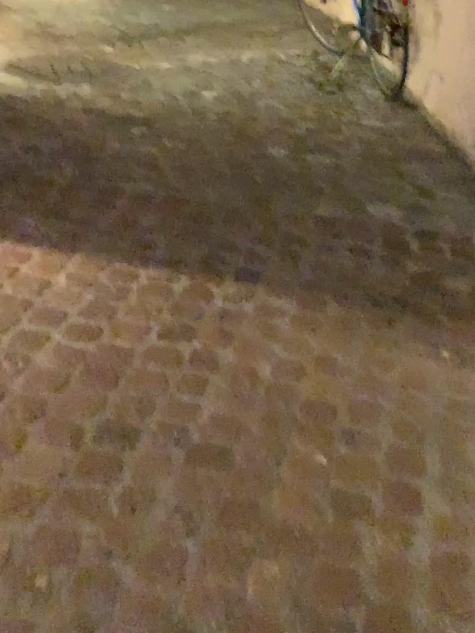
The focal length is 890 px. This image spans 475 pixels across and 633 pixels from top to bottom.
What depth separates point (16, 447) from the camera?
1890 millimetres

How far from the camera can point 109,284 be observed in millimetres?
2511

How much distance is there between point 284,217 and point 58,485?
4.80ft

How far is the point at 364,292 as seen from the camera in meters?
2.57

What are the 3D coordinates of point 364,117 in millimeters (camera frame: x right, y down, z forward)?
(605, -951, 4188)

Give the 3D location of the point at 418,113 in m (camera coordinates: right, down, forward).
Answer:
(0.87, -0.98, 4.19)

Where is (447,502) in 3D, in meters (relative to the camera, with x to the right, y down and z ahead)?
(0.44, 0.39, 1.84)

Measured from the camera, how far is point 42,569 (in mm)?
1617

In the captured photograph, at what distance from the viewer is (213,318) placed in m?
2.40

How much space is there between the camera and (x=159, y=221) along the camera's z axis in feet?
9.51

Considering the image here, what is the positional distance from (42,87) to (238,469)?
2.94 meters

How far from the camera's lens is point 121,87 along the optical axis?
4401 mm

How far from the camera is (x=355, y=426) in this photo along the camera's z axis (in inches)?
80.3

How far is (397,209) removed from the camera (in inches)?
123

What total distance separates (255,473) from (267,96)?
2.95 metres
